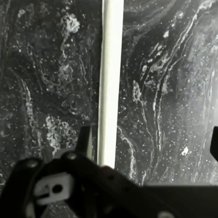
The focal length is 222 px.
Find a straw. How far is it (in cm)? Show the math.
Position in the image: (110, 75)
Endpoints: (99, 83), (119, 84)
Apparent span = sqrt((119 - 99)**2 + (84 - 83)**2) = 20 px
Physical span ~ 1.8 cm
Distance = focal length * physical span / apparent span = 222 * 1.8 / 20 = 20.0 cm
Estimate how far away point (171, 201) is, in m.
0.086
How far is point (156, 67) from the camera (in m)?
0.197
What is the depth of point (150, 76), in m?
0.200
